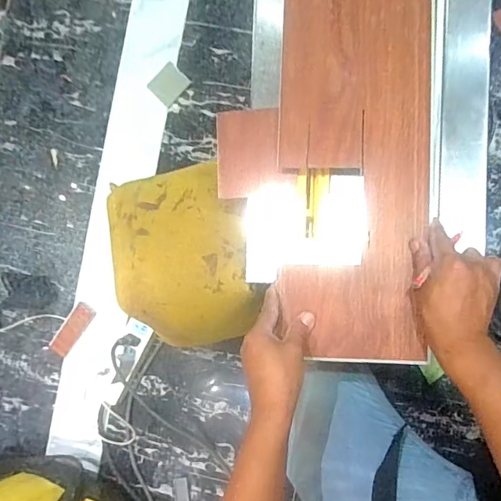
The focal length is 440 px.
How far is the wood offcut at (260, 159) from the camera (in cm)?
56.6
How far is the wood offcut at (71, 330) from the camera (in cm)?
88.8
